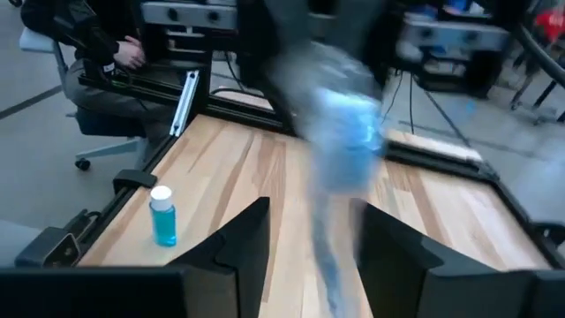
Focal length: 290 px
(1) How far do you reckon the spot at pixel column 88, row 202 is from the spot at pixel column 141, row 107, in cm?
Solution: 82.7 centimeters
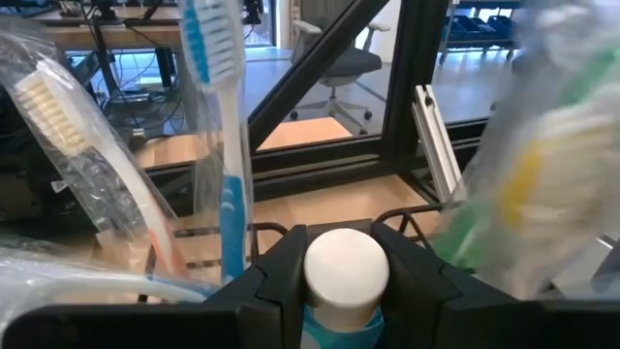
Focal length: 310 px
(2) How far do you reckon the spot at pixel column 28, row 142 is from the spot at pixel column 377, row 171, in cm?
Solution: 31.7 centimeters
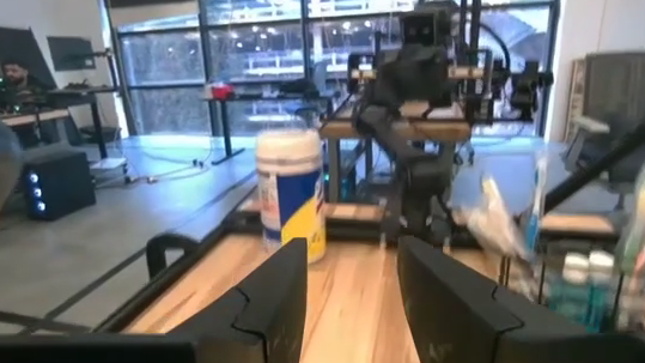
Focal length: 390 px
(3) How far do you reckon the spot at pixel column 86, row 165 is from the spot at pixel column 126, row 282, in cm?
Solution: 177.8 centimeters
